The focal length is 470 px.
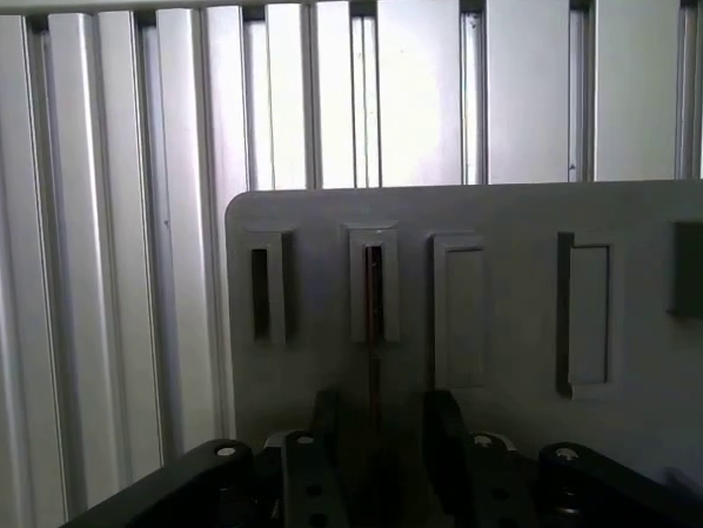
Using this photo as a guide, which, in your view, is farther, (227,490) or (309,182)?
(309,182)

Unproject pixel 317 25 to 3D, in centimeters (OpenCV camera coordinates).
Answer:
(-1.2, -8.6, 16.7)

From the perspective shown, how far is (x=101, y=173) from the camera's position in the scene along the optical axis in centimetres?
17.1

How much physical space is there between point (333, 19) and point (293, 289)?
0.098 m

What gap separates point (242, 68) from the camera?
16.8cm

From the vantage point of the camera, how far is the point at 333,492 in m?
0.090

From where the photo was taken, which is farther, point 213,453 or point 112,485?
point 112,485

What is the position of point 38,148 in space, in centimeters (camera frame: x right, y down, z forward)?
(-11.7, -4.3, 17.0)

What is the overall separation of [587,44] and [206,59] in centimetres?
13.9

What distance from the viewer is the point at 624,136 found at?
6.70 inches

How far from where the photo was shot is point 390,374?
0.552 ft

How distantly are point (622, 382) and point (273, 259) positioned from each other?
134 millimetres

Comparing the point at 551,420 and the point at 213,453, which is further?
the point at 551,420

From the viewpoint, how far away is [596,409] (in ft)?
0.561

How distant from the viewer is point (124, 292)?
0.175m

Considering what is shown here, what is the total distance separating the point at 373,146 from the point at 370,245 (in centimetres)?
4.5

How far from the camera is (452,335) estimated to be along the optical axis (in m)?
0.162
